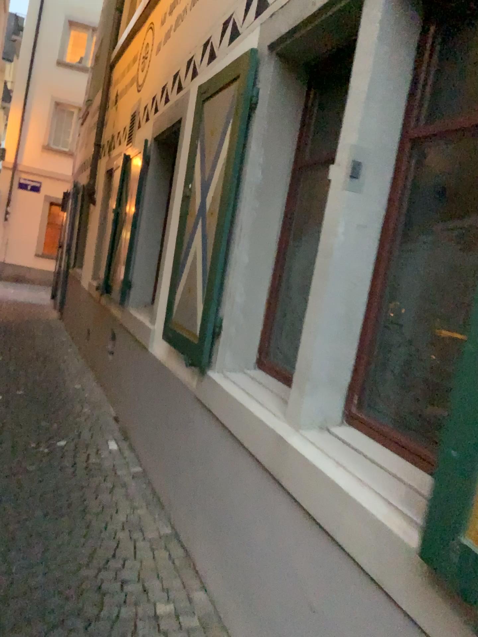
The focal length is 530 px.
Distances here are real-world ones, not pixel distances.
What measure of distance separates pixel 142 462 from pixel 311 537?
2.15m

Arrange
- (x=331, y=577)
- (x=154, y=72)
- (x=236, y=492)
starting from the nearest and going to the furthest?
(x=331, y=577) < (x=236, y=492) < (x=154, y=72)

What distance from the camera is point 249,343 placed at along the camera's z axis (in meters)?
2.56

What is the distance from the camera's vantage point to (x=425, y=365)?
5.34 ft

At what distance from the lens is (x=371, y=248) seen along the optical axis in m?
1.77

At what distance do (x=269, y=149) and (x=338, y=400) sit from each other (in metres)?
1.26

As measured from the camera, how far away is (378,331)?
6.04 ft

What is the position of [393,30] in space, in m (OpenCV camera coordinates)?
(0.49, -0.90, 1.69)

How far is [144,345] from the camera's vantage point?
394 cm

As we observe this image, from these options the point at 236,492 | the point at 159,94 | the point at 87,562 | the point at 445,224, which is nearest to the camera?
the point at 445,224

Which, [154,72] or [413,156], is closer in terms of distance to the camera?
[413,156]

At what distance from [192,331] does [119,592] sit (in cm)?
127

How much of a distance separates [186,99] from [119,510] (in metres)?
2.60

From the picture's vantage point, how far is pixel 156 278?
4.43 metres

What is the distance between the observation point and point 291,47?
2.33 meters

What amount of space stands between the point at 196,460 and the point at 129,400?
177cm

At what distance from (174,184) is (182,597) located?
8.17ft

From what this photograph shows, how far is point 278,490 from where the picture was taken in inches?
70.3

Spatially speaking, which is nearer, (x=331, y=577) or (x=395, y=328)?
(x=331, y=577)

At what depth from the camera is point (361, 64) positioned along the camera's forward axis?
66.9 inches

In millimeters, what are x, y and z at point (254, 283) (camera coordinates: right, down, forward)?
(75, -132, 2521)

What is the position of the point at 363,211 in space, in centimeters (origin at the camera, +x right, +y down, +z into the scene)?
(41, -33, 174)

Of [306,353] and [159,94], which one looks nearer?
[306,353]
